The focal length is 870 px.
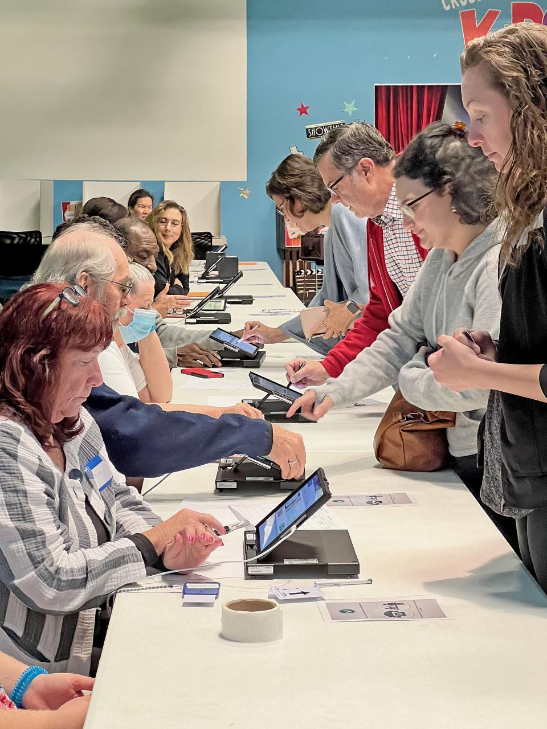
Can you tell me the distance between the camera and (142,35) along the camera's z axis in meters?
8.73

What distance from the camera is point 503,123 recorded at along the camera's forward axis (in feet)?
4.91

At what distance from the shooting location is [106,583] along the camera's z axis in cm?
148

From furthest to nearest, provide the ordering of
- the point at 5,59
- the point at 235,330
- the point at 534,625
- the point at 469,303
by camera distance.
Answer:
the point at 5,59
the point at 235,330
the point at 469,303
the point at 534,625

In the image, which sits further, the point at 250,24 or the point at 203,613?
the point at 250,24

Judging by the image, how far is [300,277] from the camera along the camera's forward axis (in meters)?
9.18

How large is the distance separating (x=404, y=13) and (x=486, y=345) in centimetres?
849

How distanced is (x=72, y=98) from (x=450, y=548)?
803 centimetres

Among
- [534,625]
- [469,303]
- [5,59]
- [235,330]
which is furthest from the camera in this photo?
[5,59]

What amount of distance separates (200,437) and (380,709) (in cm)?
103

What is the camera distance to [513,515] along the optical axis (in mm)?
1531

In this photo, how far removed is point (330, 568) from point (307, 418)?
1.03m

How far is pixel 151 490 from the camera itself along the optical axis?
213cm

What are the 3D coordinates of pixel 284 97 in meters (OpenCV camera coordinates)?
(0.11, -2.87, 9.36)

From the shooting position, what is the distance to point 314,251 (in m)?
8.80

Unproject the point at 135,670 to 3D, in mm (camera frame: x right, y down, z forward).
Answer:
(-191, 425, 1211)

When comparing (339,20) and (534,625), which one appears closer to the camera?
(534,625)

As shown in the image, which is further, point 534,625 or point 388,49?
point 388,49

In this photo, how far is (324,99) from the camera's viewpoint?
9336 millimetres

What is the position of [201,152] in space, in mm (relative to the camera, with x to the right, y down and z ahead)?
(-744, -2202, 9086)

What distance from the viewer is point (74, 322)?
153cm

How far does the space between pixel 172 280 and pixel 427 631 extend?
5.24 meters

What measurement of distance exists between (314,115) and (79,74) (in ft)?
8.13
